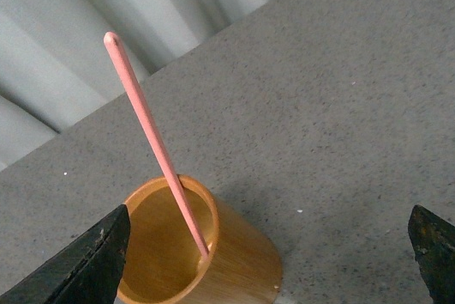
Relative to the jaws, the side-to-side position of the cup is one centimetre to the left.
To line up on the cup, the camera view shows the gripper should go down.
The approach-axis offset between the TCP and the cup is six centimetres.
